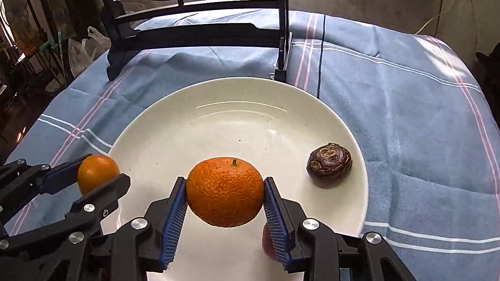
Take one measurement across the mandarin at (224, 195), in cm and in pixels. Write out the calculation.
True span ~ 3.9 cm
Edges: (224, 156), (224, 227)
Apparent span = 227 - 156 = 71 px
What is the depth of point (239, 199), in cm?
10.3
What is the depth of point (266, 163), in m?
0.214
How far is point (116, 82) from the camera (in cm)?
38.2
